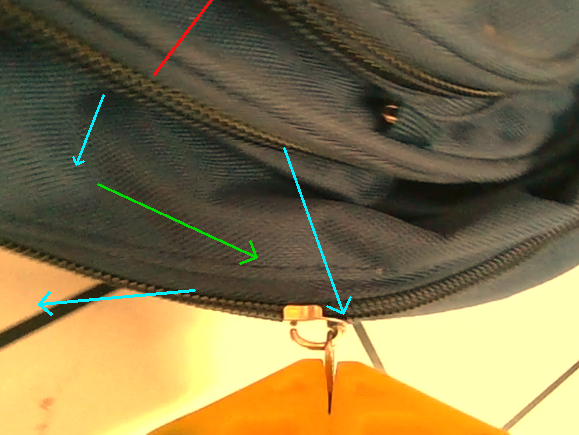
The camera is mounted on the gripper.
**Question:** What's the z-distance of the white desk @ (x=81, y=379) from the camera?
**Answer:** 4.8 inches

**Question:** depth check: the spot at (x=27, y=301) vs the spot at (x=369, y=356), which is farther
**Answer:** the spot at (x=369, y=356)

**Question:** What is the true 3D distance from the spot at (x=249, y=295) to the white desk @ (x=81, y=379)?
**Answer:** 1.9 inches

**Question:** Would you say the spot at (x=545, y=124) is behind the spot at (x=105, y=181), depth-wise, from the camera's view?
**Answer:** yes

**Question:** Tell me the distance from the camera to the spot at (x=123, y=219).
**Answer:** 4.1 inches

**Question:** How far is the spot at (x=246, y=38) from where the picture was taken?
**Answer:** 3.6 inches

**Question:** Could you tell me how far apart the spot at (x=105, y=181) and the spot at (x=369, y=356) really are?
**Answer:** 3.5 inches

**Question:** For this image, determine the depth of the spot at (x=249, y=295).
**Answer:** 4.3 inches

